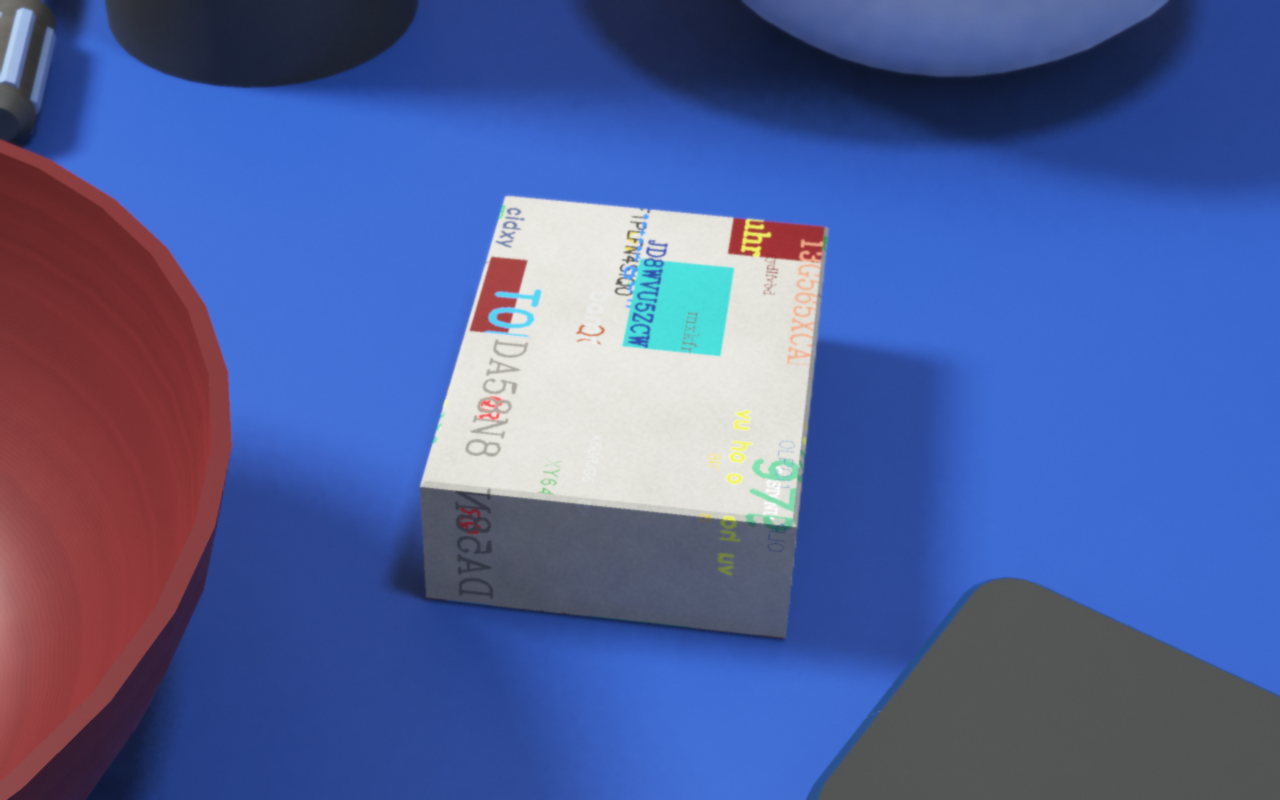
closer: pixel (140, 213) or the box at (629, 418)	box at (629, 418)
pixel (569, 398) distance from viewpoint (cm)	40
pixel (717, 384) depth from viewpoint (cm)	40
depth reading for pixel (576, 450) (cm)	39
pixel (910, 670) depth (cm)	38
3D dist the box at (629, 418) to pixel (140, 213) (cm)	15
